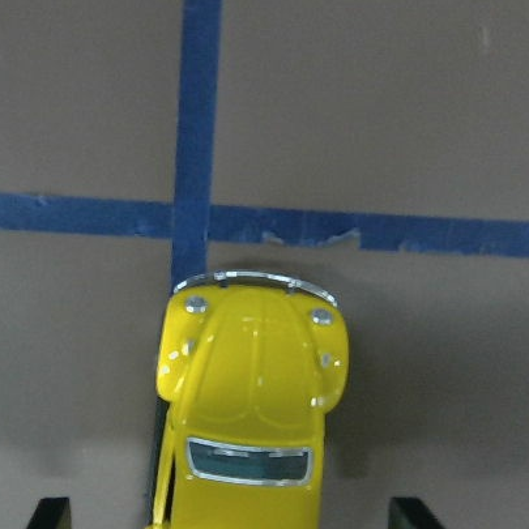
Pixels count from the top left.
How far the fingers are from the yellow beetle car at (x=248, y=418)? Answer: The yellow beetle car at (x=248, y=418) is 1.6 inches away.
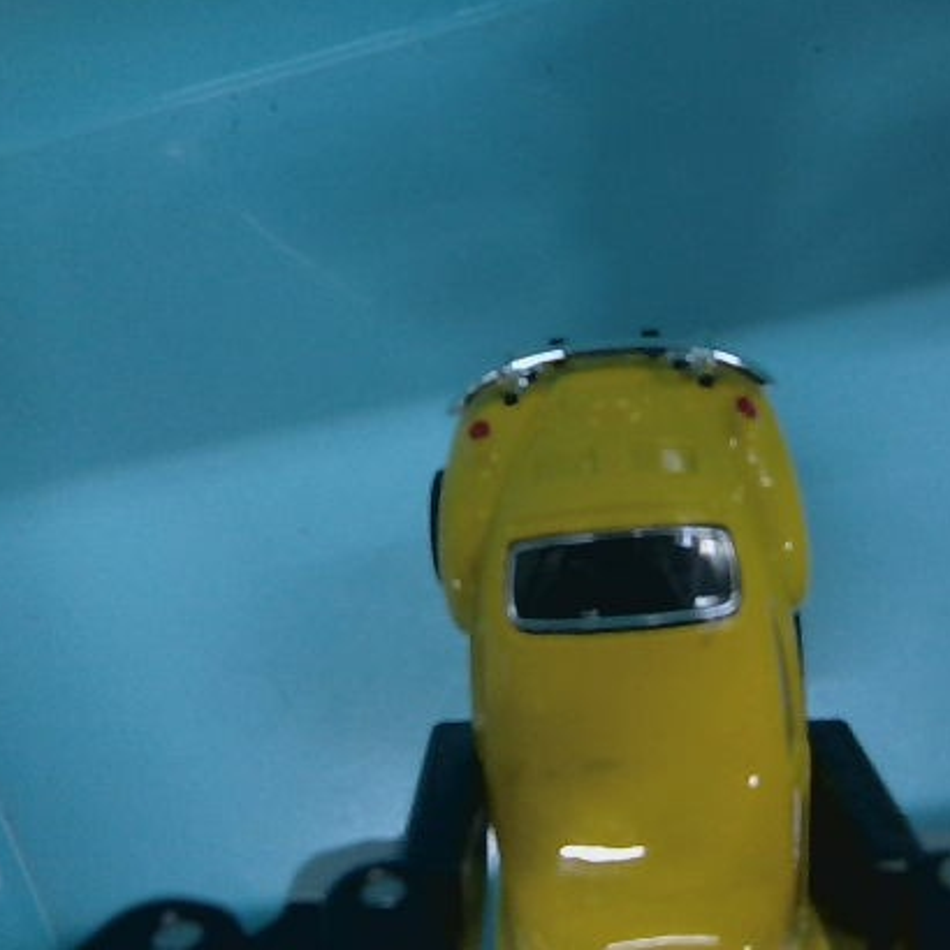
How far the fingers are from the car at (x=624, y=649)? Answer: The car at (x=624, y=649) is 1.8 inches away.
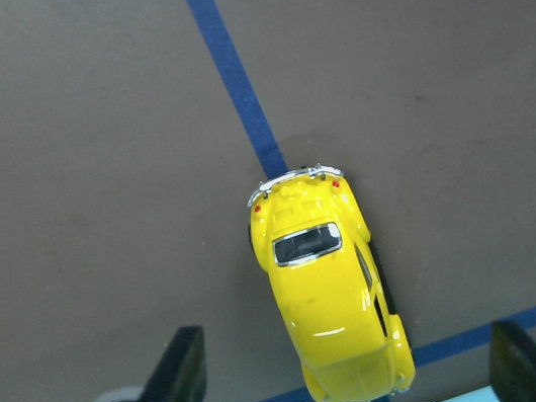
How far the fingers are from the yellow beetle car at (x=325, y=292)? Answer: The yellow beetle car at (x=325, y=292) is 0.7 inches away.
